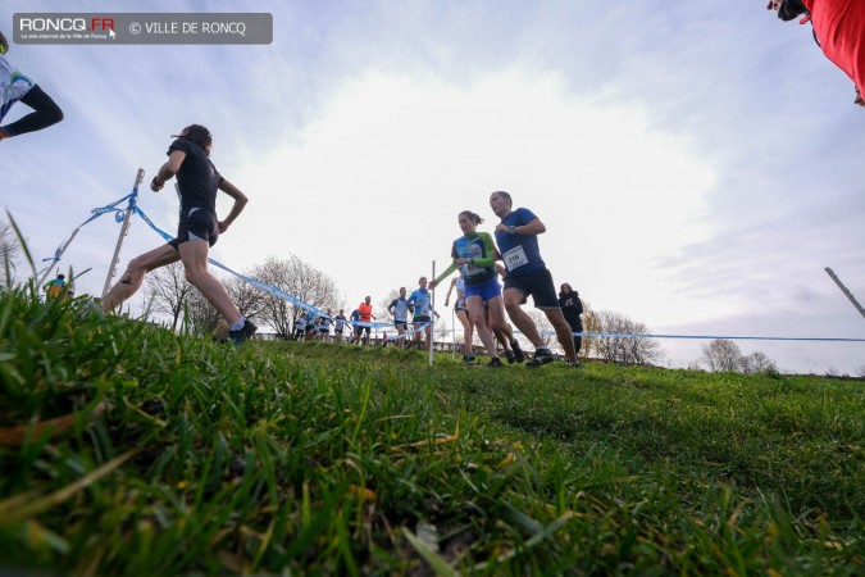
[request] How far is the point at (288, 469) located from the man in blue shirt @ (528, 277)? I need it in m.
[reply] Around 3.68m.
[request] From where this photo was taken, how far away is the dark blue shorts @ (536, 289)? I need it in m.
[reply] Somewhere near 4.71m.
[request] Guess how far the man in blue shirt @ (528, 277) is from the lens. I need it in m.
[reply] Roughly 4.75m from the viewpoint.
